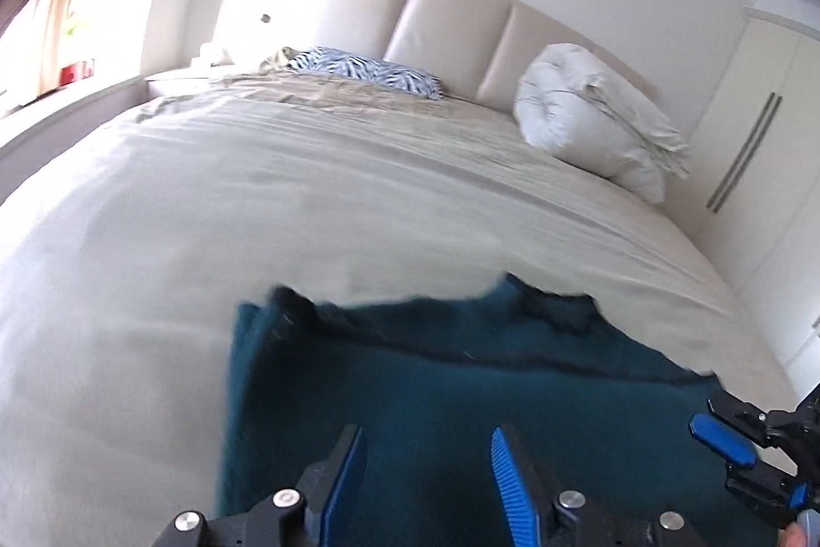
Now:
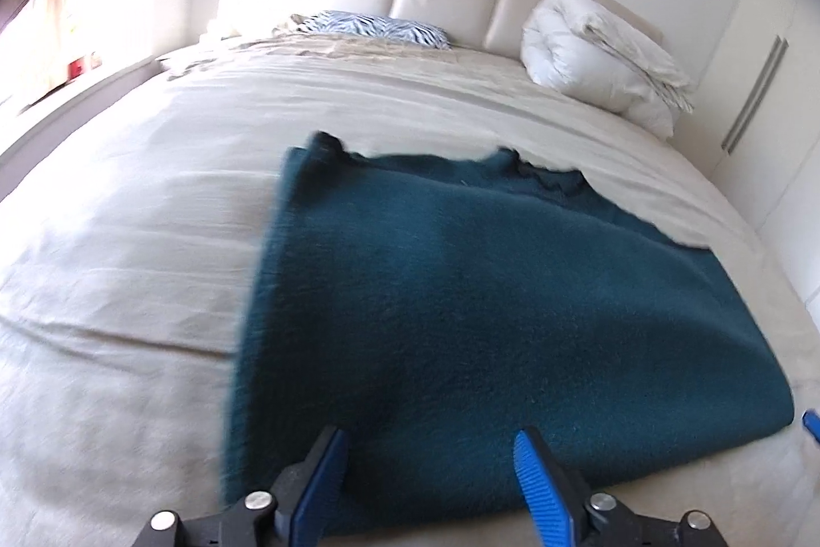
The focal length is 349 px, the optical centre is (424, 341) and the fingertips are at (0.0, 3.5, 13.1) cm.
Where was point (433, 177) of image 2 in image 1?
[427, 350]
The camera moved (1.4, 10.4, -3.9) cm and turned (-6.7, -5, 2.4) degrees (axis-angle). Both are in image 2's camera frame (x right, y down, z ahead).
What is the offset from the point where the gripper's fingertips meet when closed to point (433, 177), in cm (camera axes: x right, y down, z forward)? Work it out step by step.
In image 1: (427, 350)
Lens distortion: too large to triangulate
Estimated depth ≈ 25.2 cm
Right of the camera ≈ 0.7 cm
Down from the camera ≈ -12.8 cm
From the fingertips = (right, down, depth) - fingertips = (0.7, -12.8, 25.2) - (0.0, 3.5, 13.1) = (0.7, -16.3, 12.1) cm
Between the fingers? no
